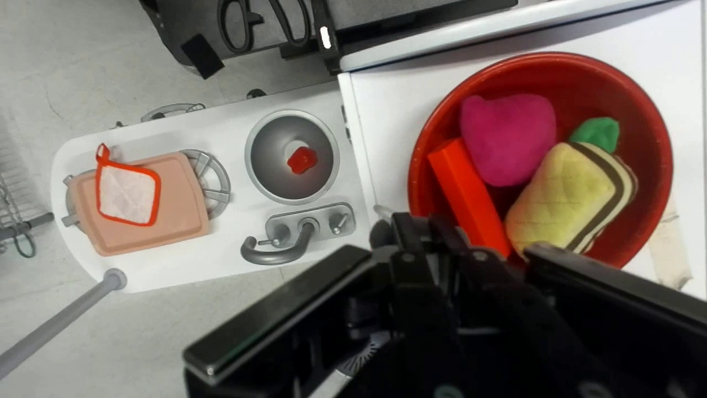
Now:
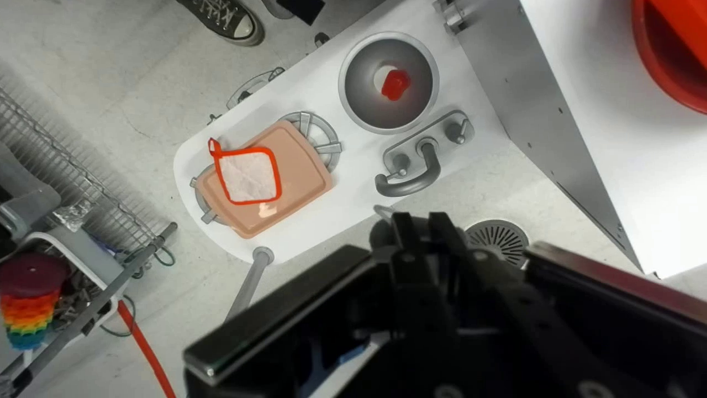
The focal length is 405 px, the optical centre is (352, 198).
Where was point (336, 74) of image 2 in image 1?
[247, 130]
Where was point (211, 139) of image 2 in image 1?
[102, 144]
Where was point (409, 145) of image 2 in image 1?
[293, 218]
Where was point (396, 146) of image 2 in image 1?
[281, 216]
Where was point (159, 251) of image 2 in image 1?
[20, 237]
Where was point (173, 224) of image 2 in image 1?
[50, 215]
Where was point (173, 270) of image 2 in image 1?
[29, 263]
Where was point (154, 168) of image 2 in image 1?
[54, 151]
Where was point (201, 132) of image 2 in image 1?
[97, 134]
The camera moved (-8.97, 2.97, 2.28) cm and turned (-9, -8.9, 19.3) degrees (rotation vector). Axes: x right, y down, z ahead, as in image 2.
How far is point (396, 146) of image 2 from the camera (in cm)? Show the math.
Same point in image 1: (281, 216)
Lens distortion: small
Without the rotation = (281, 216) rotated by (9, 8.9, -19.3) degrees = (343, 165)
Parallax in x = 343 - 396 = -53 px
Pixels from centre = 343 - 352 = -9 px
Depth = (focal length * move right - pixels from centre * move ahead) / parallax = (405 * (-8.97) - (-9) * 2.28) / (-53) = (-3632.85 - (-20.52)) / (-53) = -3612.33 / (-53) = 68.2 cm
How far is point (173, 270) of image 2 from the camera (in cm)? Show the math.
Same point in image 1: (29, 263)
Lens distortion: small
Without the rotation = (29, 263) rotated by (9, 8.9, -19.3) degrees = (151, 277)
Parallax in x = 151 - 173 = -22 px
Pixels from centre = 151 - 352 = -201 px
Depth = (focal length * move right - pixels from centre * move ahead) / parallax = (405 * (-8.97) - (-201) * 2.28) / (-22) = (-3632.85 - (-458.28)) / (-22) = -3174.57 / (-22) = 144.3 cm
